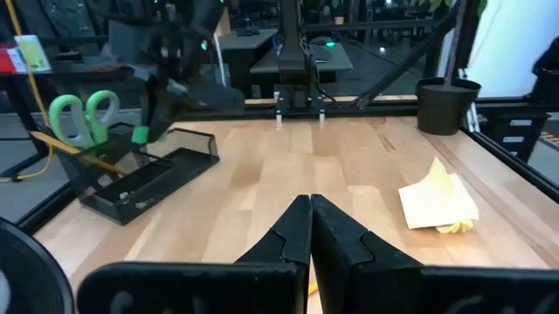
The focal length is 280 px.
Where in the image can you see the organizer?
(140,174)

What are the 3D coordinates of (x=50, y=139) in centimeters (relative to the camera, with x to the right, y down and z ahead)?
(-27.4, -2.5, 33.0)

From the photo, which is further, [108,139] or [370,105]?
[370,105]

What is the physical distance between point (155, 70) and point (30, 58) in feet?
7.205

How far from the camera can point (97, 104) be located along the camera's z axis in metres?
0.372

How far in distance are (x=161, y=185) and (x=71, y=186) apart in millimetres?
149

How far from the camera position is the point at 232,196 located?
43.2cm

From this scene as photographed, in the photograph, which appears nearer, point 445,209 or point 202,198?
point 445,209

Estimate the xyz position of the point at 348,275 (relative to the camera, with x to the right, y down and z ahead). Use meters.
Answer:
(0.014, 0.025, 0.060)

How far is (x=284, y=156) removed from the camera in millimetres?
541

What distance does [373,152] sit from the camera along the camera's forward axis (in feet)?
1.769

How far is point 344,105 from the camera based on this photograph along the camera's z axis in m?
0.728

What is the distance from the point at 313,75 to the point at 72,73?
1.950 m

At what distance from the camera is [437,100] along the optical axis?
0.559 meters

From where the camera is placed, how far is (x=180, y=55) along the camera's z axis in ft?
1.045

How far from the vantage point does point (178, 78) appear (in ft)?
1.082

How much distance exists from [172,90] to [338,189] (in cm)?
27.2

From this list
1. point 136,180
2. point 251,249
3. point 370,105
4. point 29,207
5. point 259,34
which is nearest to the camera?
point 251,249
